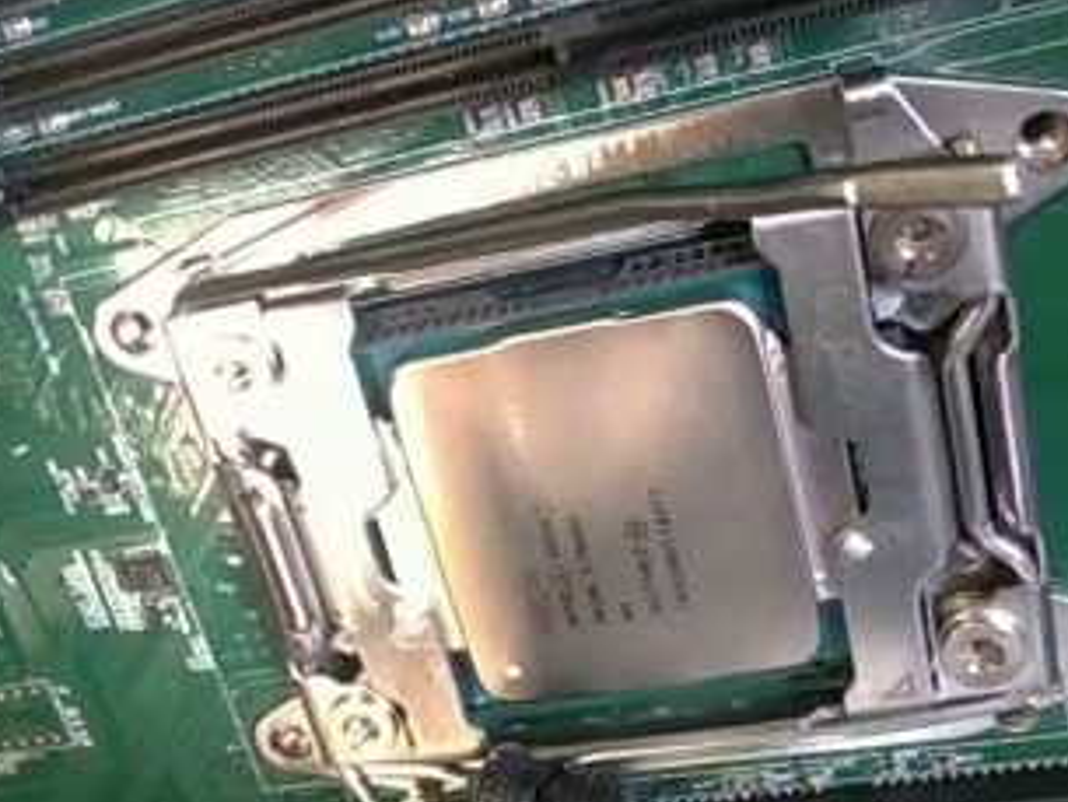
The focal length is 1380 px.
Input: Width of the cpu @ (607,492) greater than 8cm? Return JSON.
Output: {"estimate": false}
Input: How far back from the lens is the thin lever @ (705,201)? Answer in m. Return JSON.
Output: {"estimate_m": 0.130}
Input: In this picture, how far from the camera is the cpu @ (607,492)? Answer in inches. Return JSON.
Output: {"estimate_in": 5.5}
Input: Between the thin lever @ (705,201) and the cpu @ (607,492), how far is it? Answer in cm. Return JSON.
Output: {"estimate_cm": 3.1}
